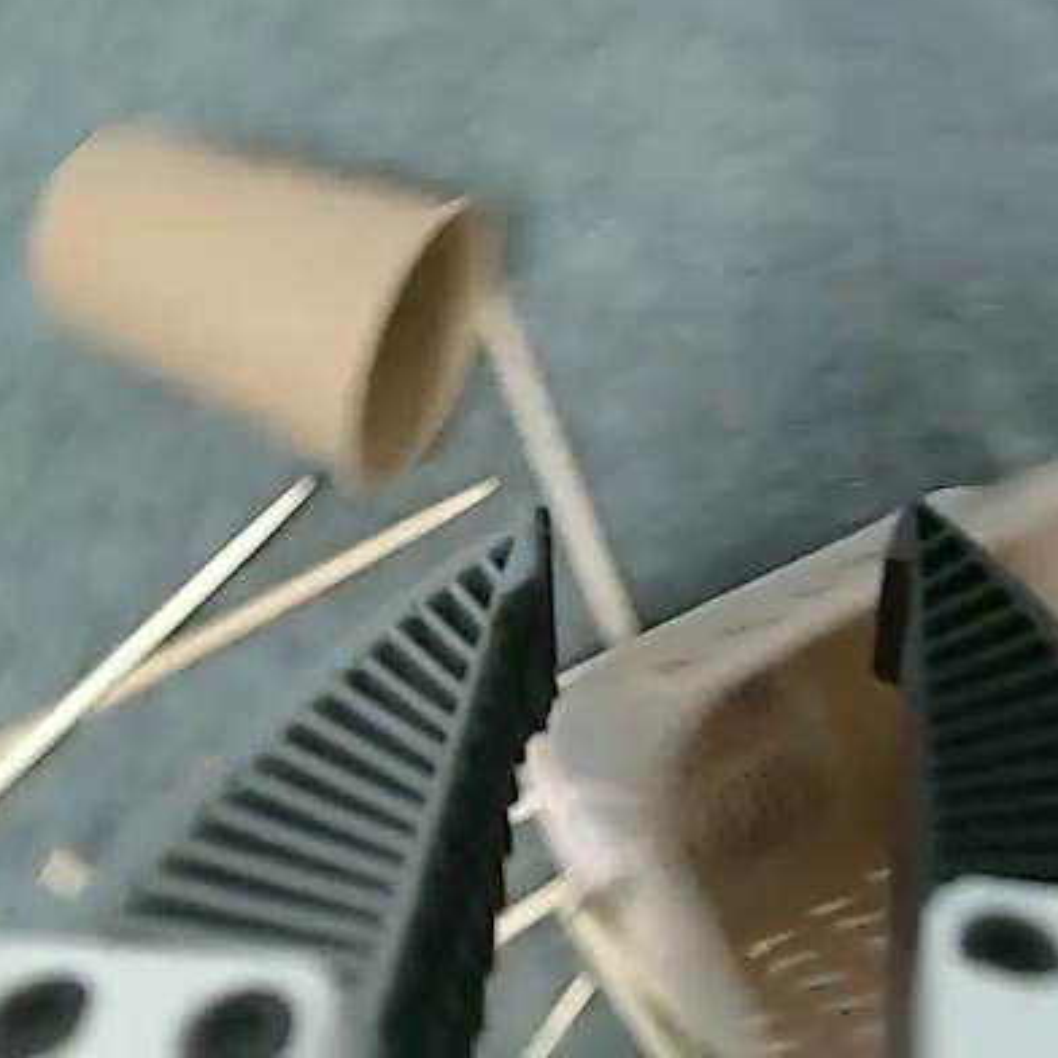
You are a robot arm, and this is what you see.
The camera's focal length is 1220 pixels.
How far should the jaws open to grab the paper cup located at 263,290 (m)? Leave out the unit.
0.061
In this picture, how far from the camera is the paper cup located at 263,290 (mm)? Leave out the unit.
268
